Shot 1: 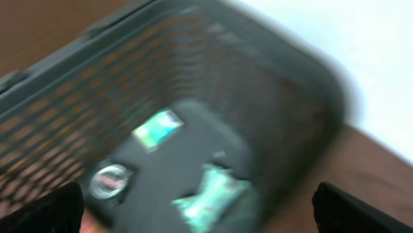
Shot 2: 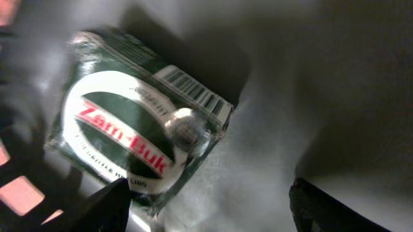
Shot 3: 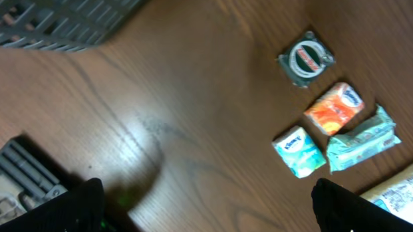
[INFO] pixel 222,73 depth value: 13.9 inches
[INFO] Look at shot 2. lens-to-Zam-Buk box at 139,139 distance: 3.1 inches
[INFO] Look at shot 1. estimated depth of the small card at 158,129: 18.7 inches
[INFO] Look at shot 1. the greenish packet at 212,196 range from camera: 16.6 inches
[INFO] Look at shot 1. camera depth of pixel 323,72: 10.9 inches
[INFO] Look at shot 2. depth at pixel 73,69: 3.1 inches
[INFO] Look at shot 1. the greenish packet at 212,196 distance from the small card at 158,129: 6.5 inches
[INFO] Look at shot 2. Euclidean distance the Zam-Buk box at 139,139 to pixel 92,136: 0.9 inches
